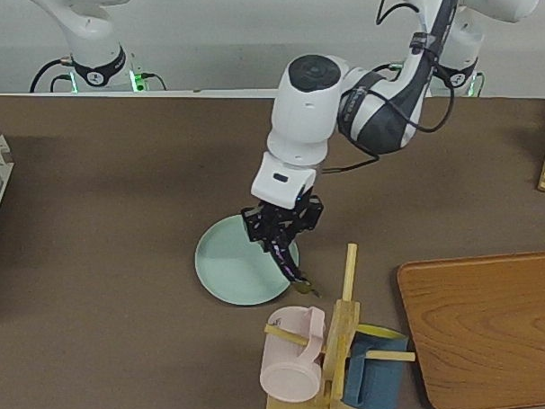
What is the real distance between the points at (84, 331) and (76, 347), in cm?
2.9
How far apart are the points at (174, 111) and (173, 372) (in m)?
0.583
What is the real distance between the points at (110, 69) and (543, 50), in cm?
150.6
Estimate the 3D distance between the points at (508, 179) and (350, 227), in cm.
35.0
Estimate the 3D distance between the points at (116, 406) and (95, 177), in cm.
46.1
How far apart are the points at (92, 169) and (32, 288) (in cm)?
27.3
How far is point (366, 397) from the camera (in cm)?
68.5
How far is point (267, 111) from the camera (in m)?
1.219
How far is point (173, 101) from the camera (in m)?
1.240
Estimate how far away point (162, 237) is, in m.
1.028
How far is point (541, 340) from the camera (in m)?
0.919
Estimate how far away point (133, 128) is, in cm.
118.7
